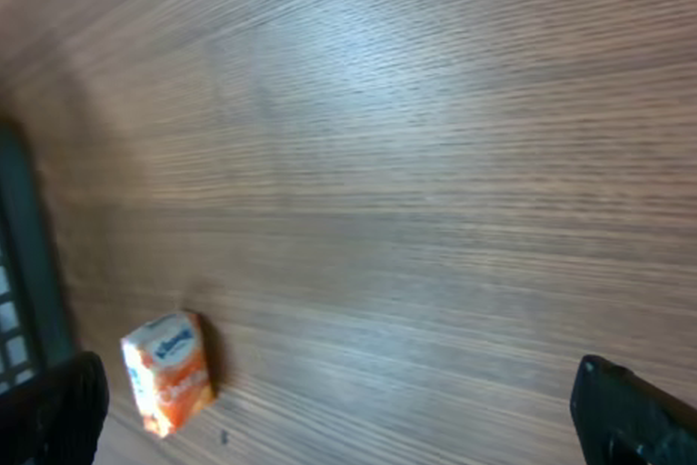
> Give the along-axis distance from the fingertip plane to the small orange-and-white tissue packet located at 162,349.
Approximately 18.1 cm.
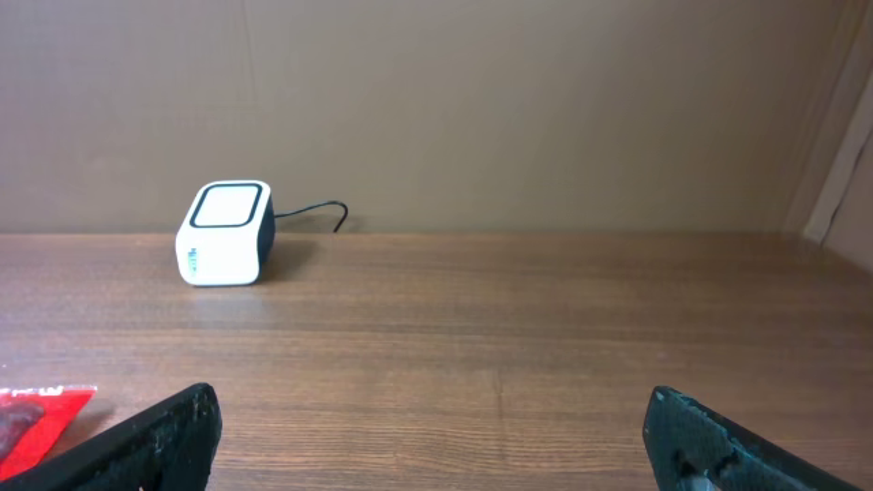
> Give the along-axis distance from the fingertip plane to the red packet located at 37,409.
Approximately 15.4 cm.
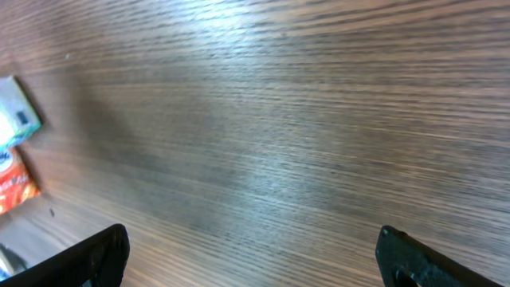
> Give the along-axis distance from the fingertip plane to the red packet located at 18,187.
Approximately 19.1 cm.
